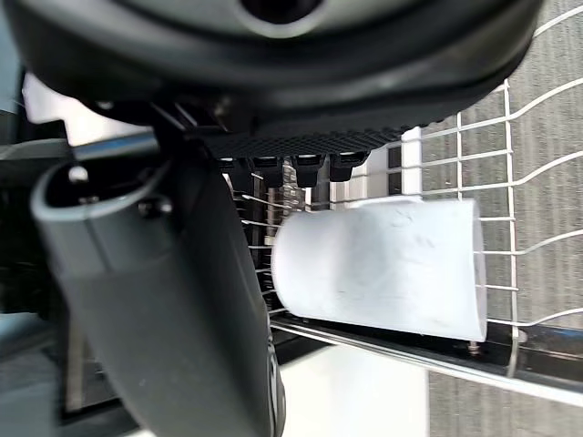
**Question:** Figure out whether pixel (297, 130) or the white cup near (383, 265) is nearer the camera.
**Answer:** pixel (297, 130)

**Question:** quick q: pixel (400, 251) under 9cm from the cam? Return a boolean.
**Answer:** False

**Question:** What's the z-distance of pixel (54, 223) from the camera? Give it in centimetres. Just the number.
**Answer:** 4.0

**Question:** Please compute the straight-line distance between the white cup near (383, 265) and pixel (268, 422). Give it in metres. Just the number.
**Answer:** 0.098

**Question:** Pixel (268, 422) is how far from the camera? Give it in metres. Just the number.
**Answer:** 0.070

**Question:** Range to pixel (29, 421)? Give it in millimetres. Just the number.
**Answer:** 133

